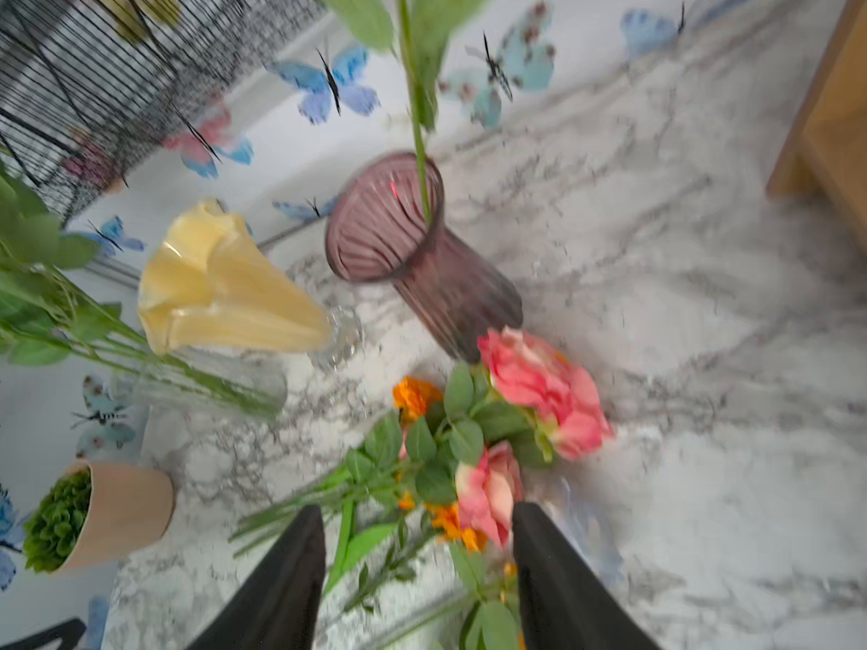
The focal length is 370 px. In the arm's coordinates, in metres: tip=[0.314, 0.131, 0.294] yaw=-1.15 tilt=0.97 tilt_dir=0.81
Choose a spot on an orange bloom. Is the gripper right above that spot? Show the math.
Orange bloom: at (416, 394)
Spot straight below the gripper: (569, 503)
Gap right in the picture ≈ -0.131 m
Gap up in the picture ≈ 0.097 m
Picture right, in the arm's axes = (cos(yaw), sin(yaw)) = (cos(-1.15), sin(-1.15)) = (0.408, -0.913)
Picture up, in the arm's axes = (-sin(yaw), cos(yaw)) = (0.913, 0.408)
Move = gap right × picture right + gap up × picture up = -0.131 × (0.408, -0.913) + 0.097 × (0.913, 0.408) = (0.035, 0.159) m
Target = tip + move = (0.314, 0.131) + (0.035, 0.159) = (0.349, 0.290) m
Length of the move = √(0.035² + 0.159²) = 0.163 m
Lined up (within 0.02 m)? 0.163 ≥ 0.02, so no
